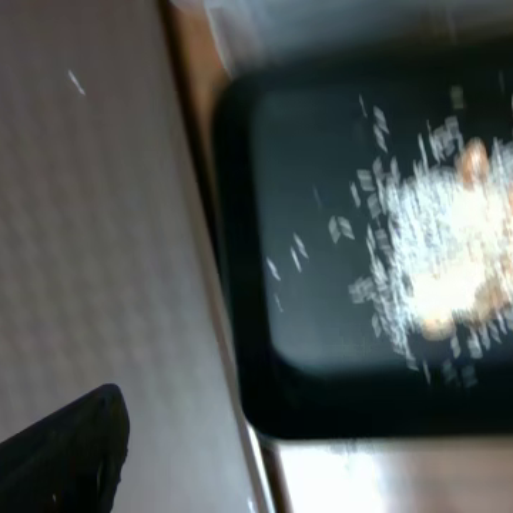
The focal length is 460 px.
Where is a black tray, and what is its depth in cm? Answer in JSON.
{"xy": [331, 385], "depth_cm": 26.4}
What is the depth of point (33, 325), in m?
0.276
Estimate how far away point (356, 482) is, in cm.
27.2
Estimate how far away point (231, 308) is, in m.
0.238
